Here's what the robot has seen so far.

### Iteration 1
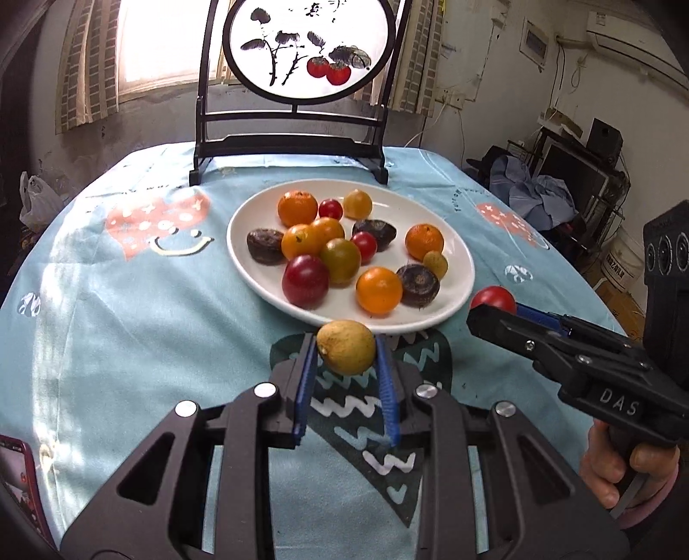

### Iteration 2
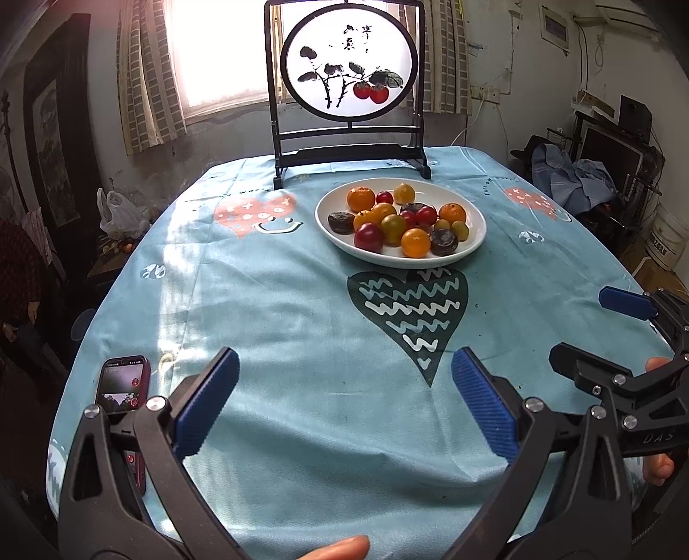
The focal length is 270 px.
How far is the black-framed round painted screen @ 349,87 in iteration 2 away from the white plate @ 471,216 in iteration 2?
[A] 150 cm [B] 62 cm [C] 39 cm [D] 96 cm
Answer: C
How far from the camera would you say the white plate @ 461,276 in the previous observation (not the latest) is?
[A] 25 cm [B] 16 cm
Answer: A
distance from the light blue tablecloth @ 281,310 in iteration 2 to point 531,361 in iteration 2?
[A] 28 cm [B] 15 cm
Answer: A
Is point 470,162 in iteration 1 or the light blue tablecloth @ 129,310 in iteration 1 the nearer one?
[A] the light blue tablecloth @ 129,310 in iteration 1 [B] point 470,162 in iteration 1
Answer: A
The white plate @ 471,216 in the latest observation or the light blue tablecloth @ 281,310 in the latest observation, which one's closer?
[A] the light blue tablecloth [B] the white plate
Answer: A
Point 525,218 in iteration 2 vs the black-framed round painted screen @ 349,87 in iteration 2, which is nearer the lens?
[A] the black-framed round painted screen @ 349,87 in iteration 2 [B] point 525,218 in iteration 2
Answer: B
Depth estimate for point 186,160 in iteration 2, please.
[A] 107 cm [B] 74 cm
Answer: A
